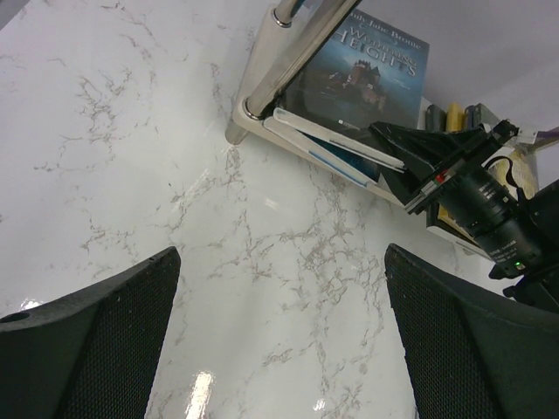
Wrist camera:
- I want the one farther from the camera, the point at [135, 225] or the point at [316, 257].
- The point at [316, 257].
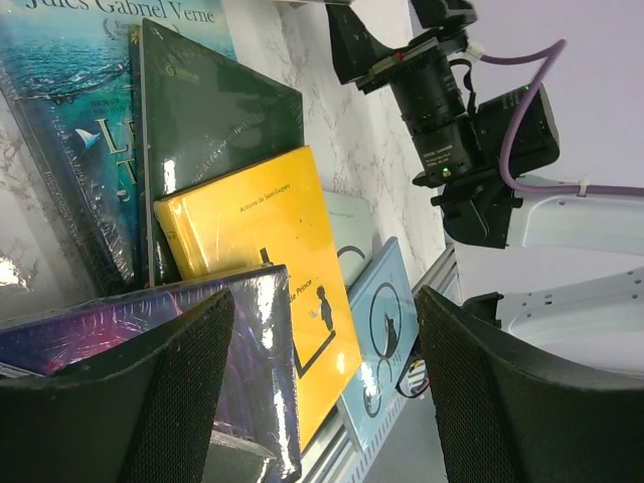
- I want the one farther from the camera, the point at [157, 282] or the point at [208, 383].
- The point at [157, 282].
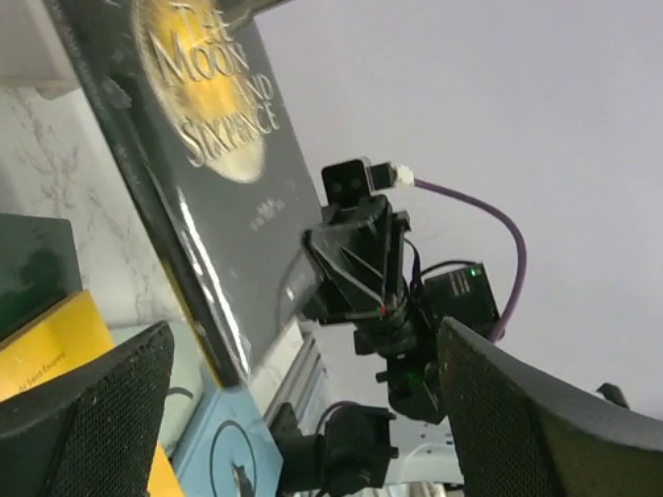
- I want the one farther from the camera, the point at [128, 266] or the point at [12, 140].
- The point at [128, 266].
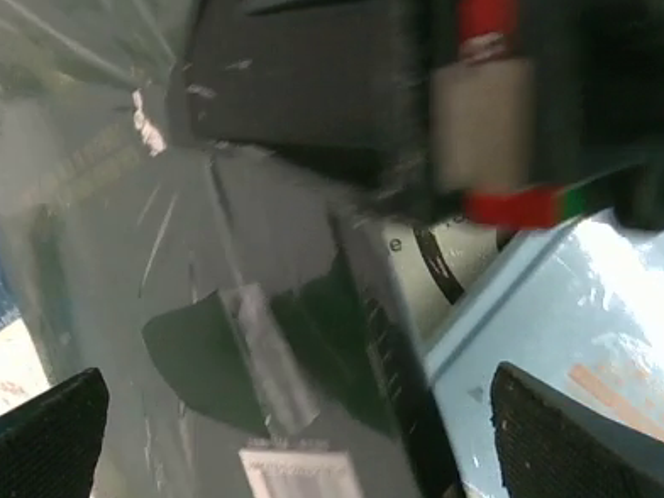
- I want the one farther from the camera, the point at [326, 65] or the point at [576, 486].
- The point at [576, 486].
